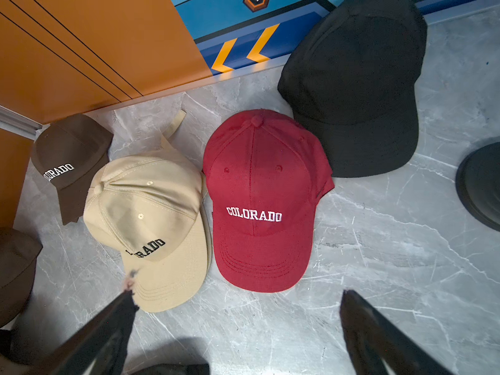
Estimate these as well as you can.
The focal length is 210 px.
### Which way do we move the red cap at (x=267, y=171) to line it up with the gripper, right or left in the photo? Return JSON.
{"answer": "left"}

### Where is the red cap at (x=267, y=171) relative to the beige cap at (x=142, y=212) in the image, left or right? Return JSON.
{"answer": "right"}

